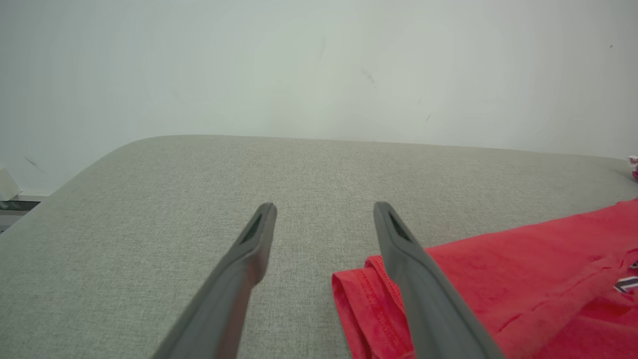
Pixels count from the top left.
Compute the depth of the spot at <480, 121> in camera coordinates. 600 mm
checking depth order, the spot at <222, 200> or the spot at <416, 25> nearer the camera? the spot at <222, 200>
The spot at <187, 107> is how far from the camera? 583 mm
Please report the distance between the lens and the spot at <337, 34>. 498 mm
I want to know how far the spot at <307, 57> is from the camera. 521 mm
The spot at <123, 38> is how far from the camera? 507 mm
